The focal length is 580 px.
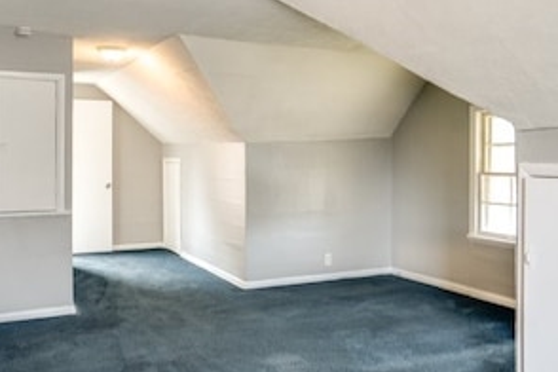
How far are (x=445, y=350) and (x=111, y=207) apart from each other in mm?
5272

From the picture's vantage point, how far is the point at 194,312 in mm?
4990

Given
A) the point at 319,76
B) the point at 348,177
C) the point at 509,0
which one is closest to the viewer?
the point at 509,0

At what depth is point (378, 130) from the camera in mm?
6466

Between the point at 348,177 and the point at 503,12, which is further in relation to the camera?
the point at 348,177

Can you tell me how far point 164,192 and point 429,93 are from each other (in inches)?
159

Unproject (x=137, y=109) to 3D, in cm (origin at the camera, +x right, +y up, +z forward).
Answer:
(-186, 101, 749)

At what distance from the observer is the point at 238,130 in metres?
5.74

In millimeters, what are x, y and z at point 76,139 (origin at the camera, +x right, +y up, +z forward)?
(-2760, 636, 7752)

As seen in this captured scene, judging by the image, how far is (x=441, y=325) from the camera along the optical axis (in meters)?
4.68

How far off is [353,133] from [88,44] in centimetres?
290

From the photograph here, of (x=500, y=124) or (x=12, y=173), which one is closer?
(x=12, y=173)

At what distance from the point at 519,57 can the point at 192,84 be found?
3392mm

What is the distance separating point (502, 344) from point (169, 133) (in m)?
4.76

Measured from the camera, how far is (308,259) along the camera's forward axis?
246 inches

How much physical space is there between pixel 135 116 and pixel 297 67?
351cm

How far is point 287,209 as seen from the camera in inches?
240

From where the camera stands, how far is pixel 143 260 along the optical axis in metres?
7.35

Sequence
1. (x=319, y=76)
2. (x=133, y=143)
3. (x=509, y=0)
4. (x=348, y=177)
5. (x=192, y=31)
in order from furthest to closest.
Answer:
(x=133, y=143), (x=348, y=177), (x=319, y=76), (x=192, y=31), (x=509, y=0)

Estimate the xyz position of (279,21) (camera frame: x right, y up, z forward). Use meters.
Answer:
(0.00, 1.17, 4.14)

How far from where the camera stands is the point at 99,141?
787 cm

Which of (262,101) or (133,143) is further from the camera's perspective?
(133,143)

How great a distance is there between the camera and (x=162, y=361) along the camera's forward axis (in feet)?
12.4
